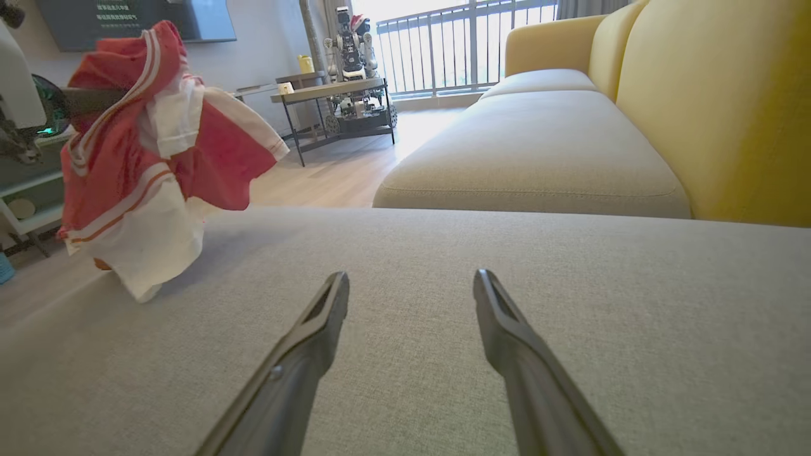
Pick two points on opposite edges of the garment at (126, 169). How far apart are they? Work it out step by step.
Real size ≈ 20.1 cm
Endpoints: (61, 235), (210, 87)
Size in pixels = √((210 − 61)² + (235 − 87)²) = 210 px
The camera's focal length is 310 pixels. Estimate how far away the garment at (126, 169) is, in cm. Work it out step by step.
Distance = focal length × real size / size in pixels = 310 × 20.1 / 210 = 29.7 cm
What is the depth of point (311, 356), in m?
0.07
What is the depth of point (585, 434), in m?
0.06
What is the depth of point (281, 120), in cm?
250.6
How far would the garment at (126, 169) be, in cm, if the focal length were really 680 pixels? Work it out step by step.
Distance = focal length × real size / size in pixels = 680 × 20.1 / 210 = 65.1 cm
